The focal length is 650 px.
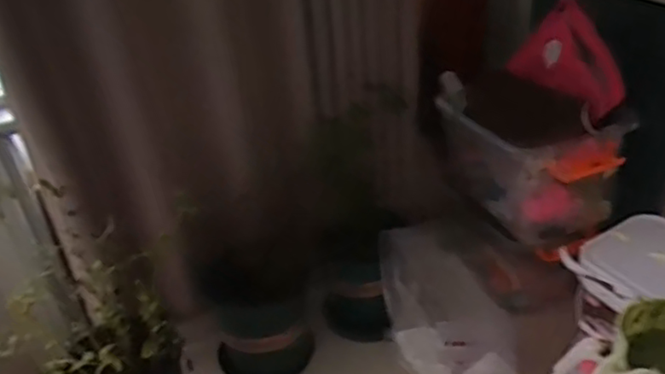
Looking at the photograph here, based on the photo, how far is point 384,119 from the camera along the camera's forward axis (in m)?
1.051

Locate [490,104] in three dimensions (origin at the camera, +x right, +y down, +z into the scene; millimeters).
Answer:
(262, -136, 1083)

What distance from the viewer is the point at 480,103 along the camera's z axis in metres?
1.078

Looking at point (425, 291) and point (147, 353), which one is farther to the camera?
point (425, 291)

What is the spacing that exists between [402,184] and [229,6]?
0.414 m

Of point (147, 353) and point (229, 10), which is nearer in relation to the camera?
point (147, 353)

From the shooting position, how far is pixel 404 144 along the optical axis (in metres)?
1.081

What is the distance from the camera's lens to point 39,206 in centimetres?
103.1

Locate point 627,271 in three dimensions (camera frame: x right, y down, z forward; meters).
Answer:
(0.325, 0.093, 0.722)

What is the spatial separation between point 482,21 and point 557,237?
1.165ft

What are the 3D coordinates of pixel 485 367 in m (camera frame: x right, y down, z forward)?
(0.194, 0.229, 0.831)

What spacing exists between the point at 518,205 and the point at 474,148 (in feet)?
0.349

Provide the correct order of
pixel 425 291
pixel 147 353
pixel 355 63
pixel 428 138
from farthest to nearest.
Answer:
pixel 428 138 > pixel 355 63 > pixel 425 291 > pixel 147 353

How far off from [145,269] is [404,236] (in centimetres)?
33.7

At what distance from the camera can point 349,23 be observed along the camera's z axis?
949 millimetres

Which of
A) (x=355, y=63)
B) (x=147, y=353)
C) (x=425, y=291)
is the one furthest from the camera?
(x=355, y=63)

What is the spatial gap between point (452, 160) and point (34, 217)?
2.260ft

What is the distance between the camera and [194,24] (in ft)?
3.014

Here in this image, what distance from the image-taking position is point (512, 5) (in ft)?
3.373

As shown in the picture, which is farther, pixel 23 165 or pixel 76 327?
pixel 23 165

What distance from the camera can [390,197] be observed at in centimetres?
111.5

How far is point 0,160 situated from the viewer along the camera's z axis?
1068 millimetres

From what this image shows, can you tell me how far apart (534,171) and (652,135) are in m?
0.191
